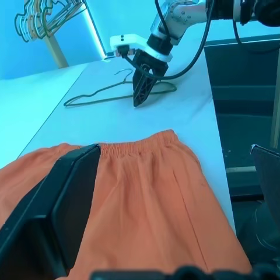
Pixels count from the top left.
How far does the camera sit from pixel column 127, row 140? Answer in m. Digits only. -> 0.410
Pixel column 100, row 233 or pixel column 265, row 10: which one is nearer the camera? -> pixel column 100, row 233
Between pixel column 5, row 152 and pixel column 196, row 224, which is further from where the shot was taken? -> pixel column 5, row 152
